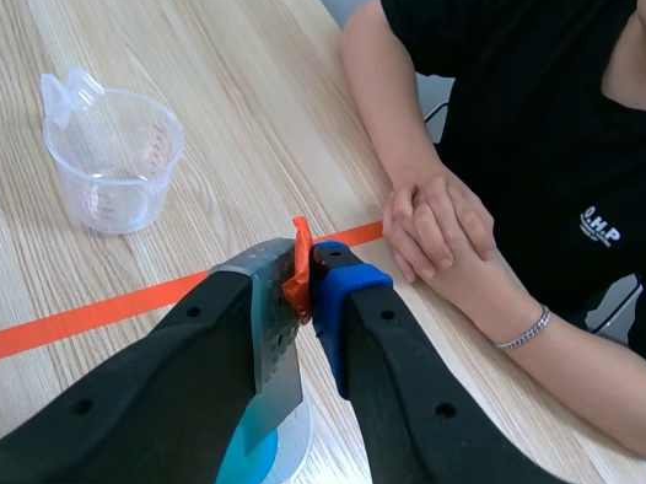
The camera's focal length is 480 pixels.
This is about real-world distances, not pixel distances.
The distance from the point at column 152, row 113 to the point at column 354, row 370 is 34.6 cm.
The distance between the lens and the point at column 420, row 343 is 8.1 cm.
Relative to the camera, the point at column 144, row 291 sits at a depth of 39.3 cm.
